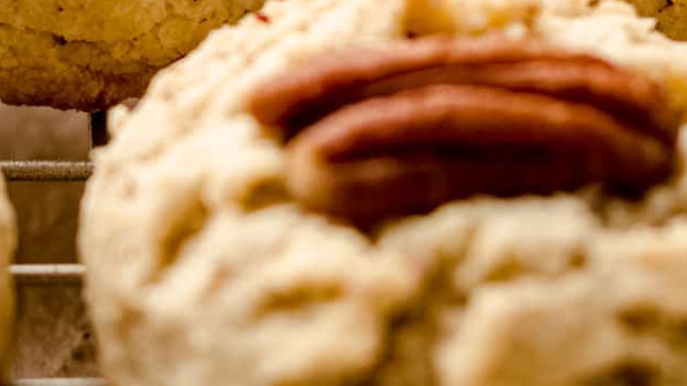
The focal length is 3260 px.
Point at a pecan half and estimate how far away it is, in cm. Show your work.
Pixel: (462, 123)
Opposite edges: (264, 123), (679, 123)
Size in pixels = 679 - 264 = 415 px
Physical size ~ 2.8 cm
Depth = focal length * physical size / size in pixels = 3260 * 2.8 / 415 = 22.0 cm
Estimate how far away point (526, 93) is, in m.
0.23
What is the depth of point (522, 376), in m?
0.22
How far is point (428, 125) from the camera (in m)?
0.22
